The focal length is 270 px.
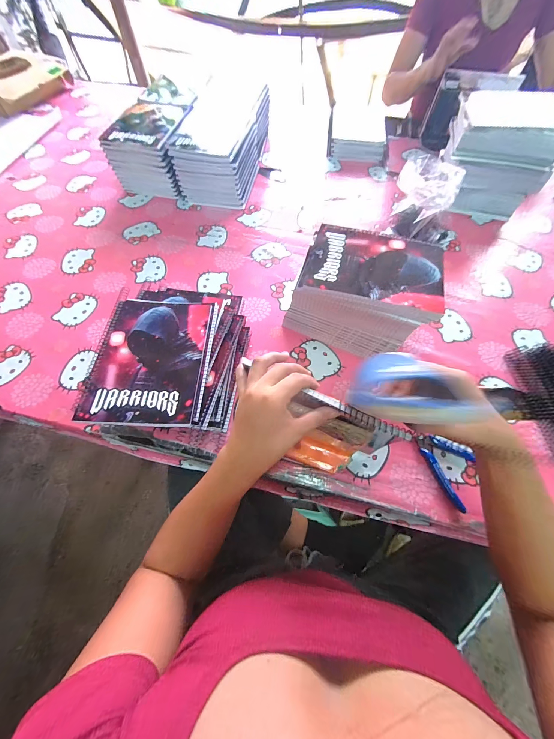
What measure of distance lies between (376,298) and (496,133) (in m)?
0.55

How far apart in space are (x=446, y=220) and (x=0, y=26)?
1.88 m

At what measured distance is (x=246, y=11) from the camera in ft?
4.01

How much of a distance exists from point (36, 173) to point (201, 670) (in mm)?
1146

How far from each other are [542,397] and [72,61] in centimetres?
247.0

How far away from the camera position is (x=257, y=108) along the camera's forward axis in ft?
2.33

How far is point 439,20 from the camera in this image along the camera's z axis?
0.84 meters

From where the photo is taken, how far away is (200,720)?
152 mm

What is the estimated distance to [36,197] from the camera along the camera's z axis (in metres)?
0.72

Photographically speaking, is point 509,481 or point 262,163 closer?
point 509,481

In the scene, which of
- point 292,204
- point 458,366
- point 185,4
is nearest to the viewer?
point 458,366

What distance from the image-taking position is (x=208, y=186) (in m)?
0.67

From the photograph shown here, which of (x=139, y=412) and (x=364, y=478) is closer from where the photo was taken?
(x=139, y=412)

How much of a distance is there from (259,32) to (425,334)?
173.4 cm

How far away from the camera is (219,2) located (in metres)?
1.47

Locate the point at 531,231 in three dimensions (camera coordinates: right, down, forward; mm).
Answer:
(646, -350, 682)

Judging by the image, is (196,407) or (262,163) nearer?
(196,407)

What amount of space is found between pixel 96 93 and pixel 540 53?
1501mm

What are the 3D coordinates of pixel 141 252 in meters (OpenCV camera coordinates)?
(-0.314, -0.270, 0.622)

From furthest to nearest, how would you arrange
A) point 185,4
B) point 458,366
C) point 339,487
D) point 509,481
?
point 185,4 > point 458,366 > point 339,487 > point 509,481

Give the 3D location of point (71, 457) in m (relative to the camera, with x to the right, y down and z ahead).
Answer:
(-1.057, 0.450, 1.382)

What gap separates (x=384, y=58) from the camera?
1209mm

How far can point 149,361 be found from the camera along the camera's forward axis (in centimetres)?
38.4
